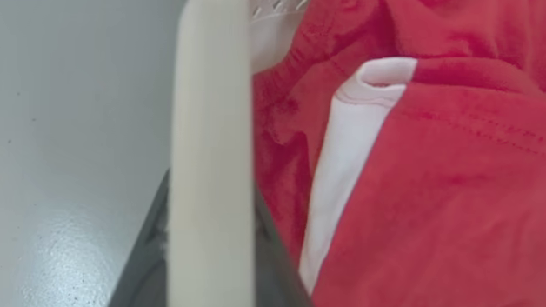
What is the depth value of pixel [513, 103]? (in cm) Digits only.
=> 14.0
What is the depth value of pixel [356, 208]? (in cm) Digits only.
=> 15.6
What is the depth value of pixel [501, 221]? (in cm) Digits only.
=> 14.9
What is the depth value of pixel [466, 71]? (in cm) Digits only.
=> 14.3
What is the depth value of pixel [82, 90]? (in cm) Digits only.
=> 20.3
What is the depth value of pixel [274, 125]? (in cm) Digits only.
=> 17.5
